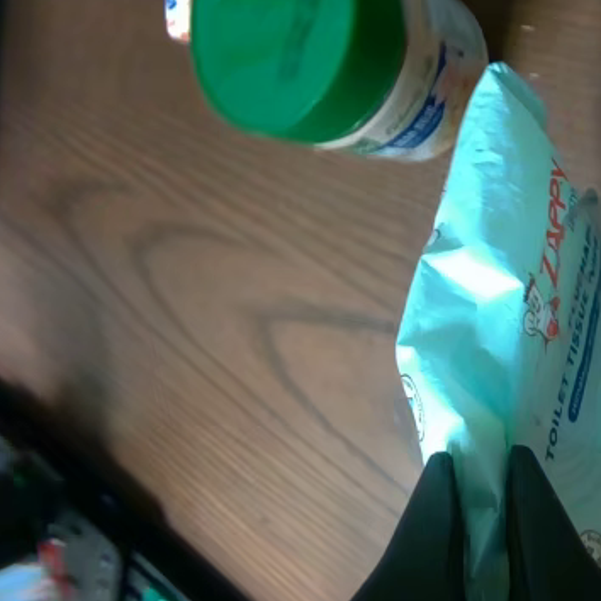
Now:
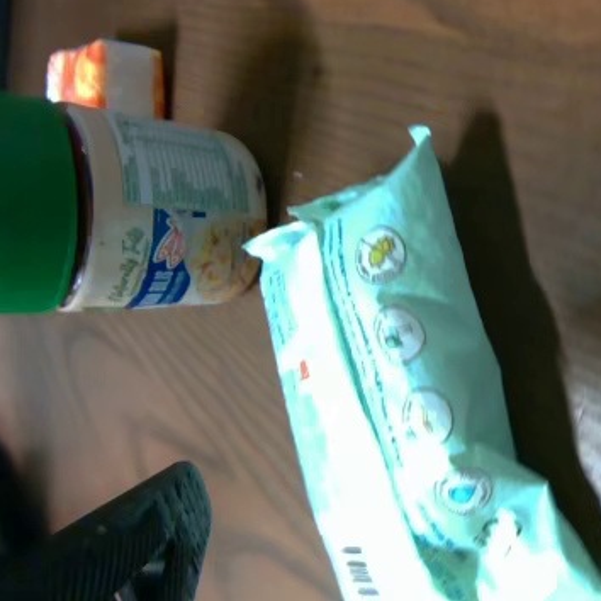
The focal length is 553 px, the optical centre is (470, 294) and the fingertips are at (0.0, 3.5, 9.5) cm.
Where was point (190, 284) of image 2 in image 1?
[438, 125]
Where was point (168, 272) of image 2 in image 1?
[433, 109]
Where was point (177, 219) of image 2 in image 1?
[450, 55]
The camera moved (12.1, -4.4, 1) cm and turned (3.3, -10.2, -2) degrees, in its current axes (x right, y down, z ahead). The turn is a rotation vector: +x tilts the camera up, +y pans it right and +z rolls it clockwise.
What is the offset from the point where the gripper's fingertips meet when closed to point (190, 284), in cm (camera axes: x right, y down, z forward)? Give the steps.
Same point in image 1: (438, 125)
Lens distortion: small
With the camera's turn undone = (438, 125) rotated by (-3.3, 10.2, 2) degrees = (542, 159)
Shift in x = 542 − 190 = 352 px
Pixels from centre = 542 − 470 = 72 px
Depth = (focal length × move right − pixels from centre × move ahead) ÷ shift = (553 × 12.1 − 72 × 1) ÷ 352 = (6691.3 − 72) ÷ 352 = 6619.3 ÷ 352 = 18.8 cm
Right of the camera = (x − centre x) × depth ÷ focal length = (190 − 470) × 18.8 ÷ 553 = -9.5 cm
Down from the camera = (y − centre y) × depth ÷ focal length = (284 − 294) × 18.8 ÷ 553 = -0.3 cm
From the fingertips = (right, down, depth) − fingertips = (-9.5, -0.3, 18.8) − (0.0, 3.5, 9.5) = (-9.5, -3.8, 9.3) cm
Between the fingers? no
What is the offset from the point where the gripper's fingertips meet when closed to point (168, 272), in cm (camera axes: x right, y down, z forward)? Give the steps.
Same point in image 1: (433, 109)
Lens distortion: small
With the camera's turn undone = (433, 109) rotated by (-3.3, 10.2, 2) degrees = (537, 144)
Shift in x = 537 − 168 = 369 px
Pixels from centre = 537 − 470 = 67 px
Depth = (focal length × move right − pixels from centre × move ahead) ÷ shift = (553 × 12.1 − 67 × 1) ÷ 369 = (6691.3 − 67) ÷ 369 = 6624.3 ÷ 369 = 18.0 cm
Right of the camera = (x − centre x) × depth ÷ focal length = (168 − 470) × 18.0 ÷ 553 = -9.8 cm
Down from the camera = (y − centre y) × depth ÷ focal length = (272 − 294) × 18.0 ÷ 553 = -0.7 cm
From the fingertips = (right, down, depth) − fingertips = (-9.8, -0.7, 18.0) − (0.0, 3.5, 9.5) = (-9.8, -4.2, 8.5) cm
Between the fingers? no
